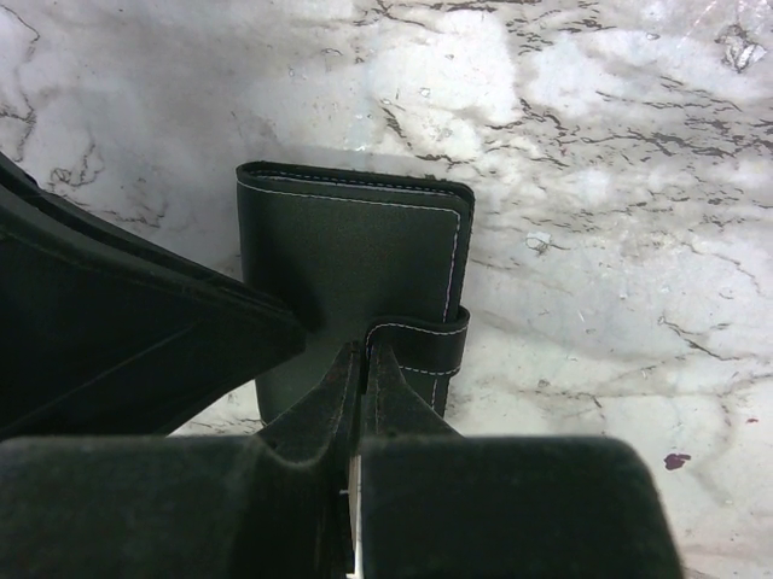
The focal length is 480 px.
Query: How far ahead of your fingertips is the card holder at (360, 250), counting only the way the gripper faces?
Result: 2.1 cm in the pointing direction.
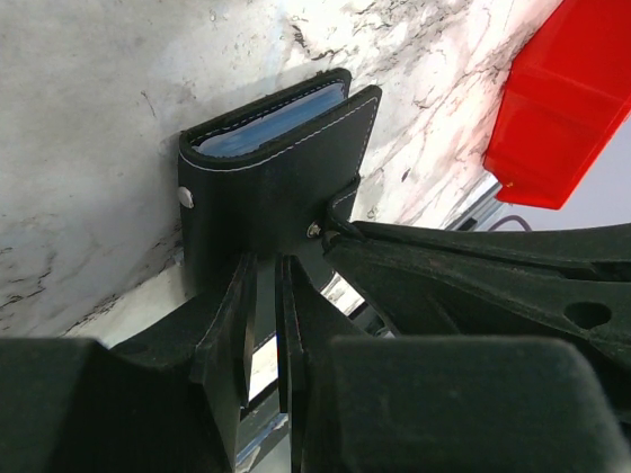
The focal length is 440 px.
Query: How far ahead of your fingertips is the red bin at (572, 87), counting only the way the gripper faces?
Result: 17.1 cm in the pointing direction.
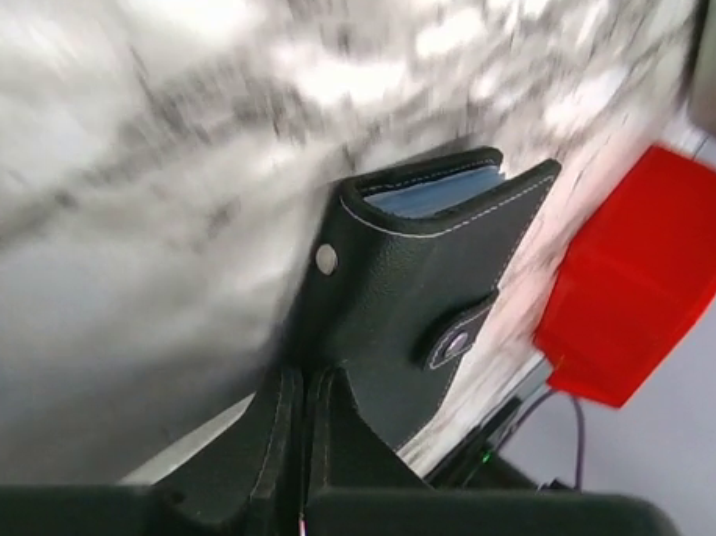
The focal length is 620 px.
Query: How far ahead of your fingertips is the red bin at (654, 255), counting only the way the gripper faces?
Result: 16.4 cm in the pointing direction.
